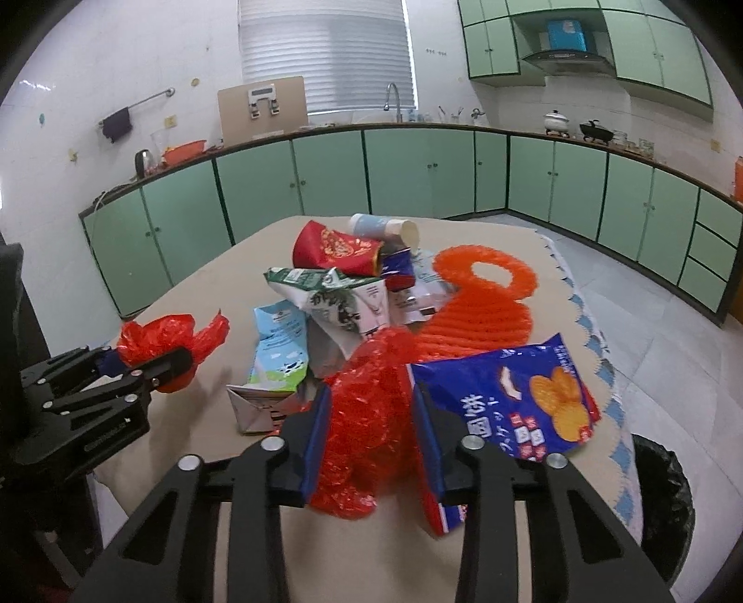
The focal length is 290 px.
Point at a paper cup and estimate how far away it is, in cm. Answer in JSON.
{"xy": [395, 231], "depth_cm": 28.5}
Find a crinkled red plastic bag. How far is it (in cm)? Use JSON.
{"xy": [370, 449], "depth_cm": 12.4}
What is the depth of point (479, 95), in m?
2.120
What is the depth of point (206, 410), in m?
0.186
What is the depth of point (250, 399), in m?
0.161
